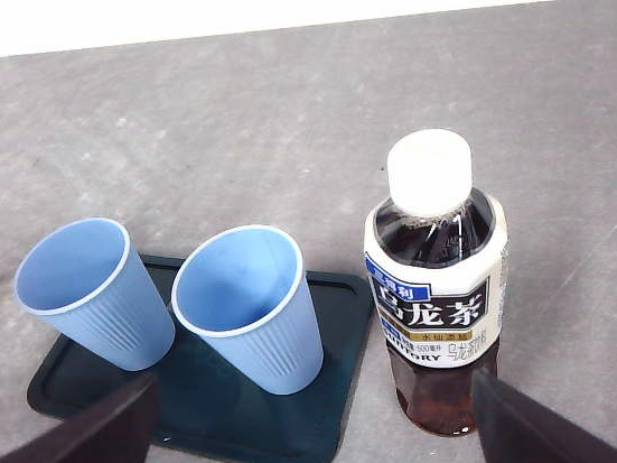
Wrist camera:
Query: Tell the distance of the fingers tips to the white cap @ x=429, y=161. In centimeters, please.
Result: roughly 10.2 centimeters
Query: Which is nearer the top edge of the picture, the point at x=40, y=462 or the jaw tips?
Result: the jaw tips
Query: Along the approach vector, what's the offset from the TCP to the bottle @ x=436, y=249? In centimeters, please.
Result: roughly 8.2 centimeters
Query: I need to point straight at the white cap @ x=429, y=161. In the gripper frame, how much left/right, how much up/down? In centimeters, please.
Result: 4.2 centimeters right, then 4.1 centimeters up
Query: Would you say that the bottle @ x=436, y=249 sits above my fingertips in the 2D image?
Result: yes
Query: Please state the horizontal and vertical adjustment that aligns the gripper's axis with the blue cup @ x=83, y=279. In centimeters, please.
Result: 17.6 centimeters left, then 7.6 centimeters down
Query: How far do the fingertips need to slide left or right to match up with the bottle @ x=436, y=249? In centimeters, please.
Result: 4.7 centimeters right
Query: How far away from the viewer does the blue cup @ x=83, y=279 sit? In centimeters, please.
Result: roughly 38.6 centimeters
